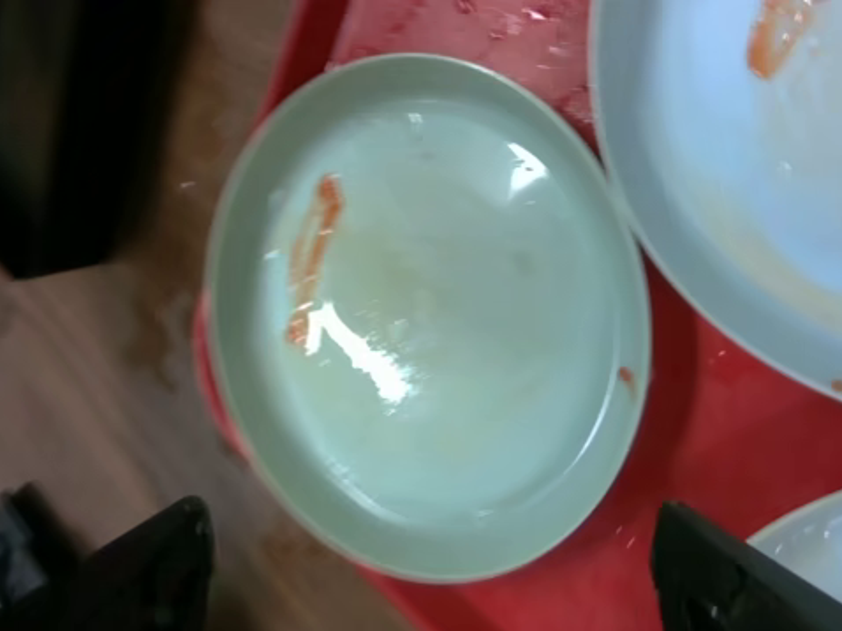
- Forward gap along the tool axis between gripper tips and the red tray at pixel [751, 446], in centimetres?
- 6.5 centimetres.
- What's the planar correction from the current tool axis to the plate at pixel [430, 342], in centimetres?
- Aligning the claw with the plate at pixel [430, 342] in the tool frame takes 0.1 centimetres to the left and 2.9 centimetres down.
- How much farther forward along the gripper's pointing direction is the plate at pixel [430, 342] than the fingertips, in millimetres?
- About 122 millimetres along the axis.
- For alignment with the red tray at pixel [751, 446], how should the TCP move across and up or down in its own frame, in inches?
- Move the gripper 3.7 inches to the right and 1.3 inches down.
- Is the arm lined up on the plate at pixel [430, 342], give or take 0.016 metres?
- no
